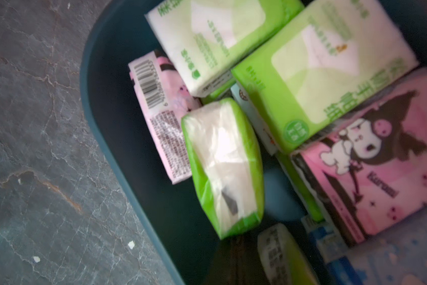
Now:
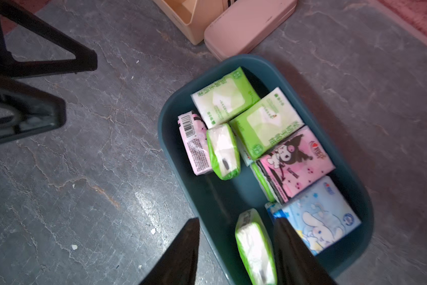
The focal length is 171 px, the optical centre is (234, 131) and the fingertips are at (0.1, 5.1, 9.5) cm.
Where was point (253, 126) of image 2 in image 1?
[286, 77]
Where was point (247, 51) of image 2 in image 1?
out of view
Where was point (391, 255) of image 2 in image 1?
out of view
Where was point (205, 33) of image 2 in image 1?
out of view
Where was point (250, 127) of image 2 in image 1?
[279, 80]
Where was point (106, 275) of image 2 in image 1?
out of view
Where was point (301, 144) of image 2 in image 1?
[410, 117]
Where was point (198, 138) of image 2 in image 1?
[173, 110]
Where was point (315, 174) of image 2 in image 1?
out of view
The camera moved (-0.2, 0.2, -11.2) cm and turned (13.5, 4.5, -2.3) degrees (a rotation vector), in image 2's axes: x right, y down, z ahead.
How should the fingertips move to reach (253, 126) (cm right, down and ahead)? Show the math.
Same point in image 1: (286, 77)
Lens distortion: small
Corrected for the turn = (286, 77) rotated by (-13.5, -4.5, 2.3) degrees = (271, 121)
Shift in x = 271 - 253 = 18 px
Pixels from centre = 271 - 234 = 37 px
Depth = (focal length * move right - pixels from centre * move ahead) / shift = (171 * (-0.2) - 37 * (-11.2)) / 18 = (-34.2 - (-414.4)) / 18 = 380.2 / 18 = 21.1 cm
Right of the camera = (x - centre x) * depth / focal length = (253 - 234) * 21.1 / 171 = 2.3 cm
Down from the camera = (y - centre y) * depth / focal length = (126 - 131) * 21.1 / 171 = -0.6 cm
From the fingertips = (right, down, depth) - fingertips = (2.3, -0.6, 21.1) - (0.1, 5.1, 9.5) = (2.2, -5.7, 11.6) cm
If I closed now, would that point be between the fingertips? no
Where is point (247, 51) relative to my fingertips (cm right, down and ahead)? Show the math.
Same point in image 1: out of view, so can't triangulate
Estimated depth: about 27.7 cm
Right of the camera: about 2.1 cm
Down from the camera: about -12.1 cm
From the fingertips = (right, down, depth) - fingertips = (2.1, -12.1, 27.7) - (0.1, 5.1, 9.5) = (2.0, -17.2, 18.2) cm
If I closed now, would that point be between the fingertips? no
